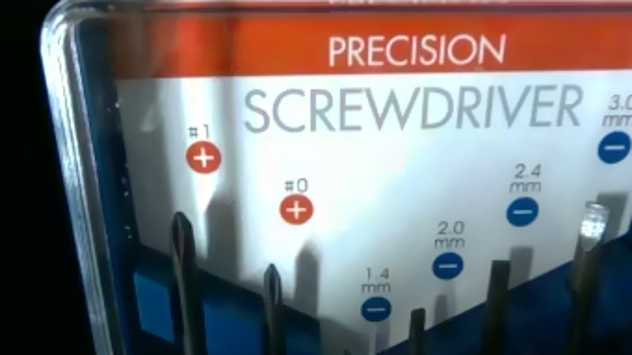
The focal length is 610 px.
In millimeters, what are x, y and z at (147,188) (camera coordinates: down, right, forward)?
(1, -20, 74)

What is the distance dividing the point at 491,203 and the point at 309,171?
0.075 ft

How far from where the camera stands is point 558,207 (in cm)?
7.6

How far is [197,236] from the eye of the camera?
0.246 ft

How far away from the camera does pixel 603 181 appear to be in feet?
0.246

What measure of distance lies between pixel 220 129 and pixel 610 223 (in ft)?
0.165

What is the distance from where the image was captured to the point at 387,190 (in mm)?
74

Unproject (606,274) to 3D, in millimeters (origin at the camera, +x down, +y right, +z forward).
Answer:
(13, 37, 77)

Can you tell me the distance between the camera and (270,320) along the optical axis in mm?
76

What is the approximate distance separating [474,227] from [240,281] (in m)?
0.030

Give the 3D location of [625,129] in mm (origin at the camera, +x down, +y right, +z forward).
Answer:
(-6, 37, 74)

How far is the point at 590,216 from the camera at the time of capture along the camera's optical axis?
0.076 metres

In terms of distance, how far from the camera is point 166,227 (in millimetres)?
75

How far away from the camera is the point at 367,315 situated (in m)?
0.077

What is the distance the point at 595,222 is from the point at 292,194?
0.126 ft

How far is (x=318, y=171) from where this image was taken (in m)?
0.074
